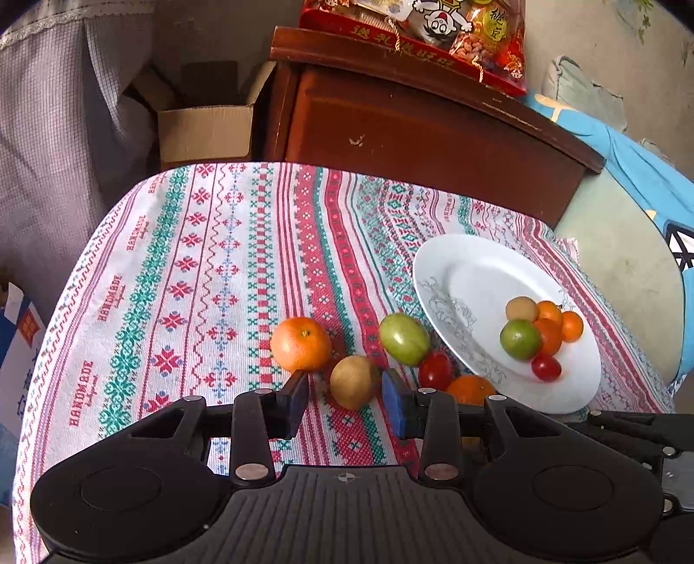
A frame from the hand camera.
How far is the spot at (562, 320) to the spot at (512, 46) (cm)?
48.2
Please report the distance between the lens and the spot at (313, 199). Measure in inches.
11.9
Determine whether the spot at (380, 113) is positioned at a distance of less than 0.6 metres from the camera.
Yep.
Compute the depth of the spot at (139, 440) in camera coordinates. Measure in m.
0.063
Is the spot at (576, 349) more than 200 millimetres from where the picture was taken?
Yep.
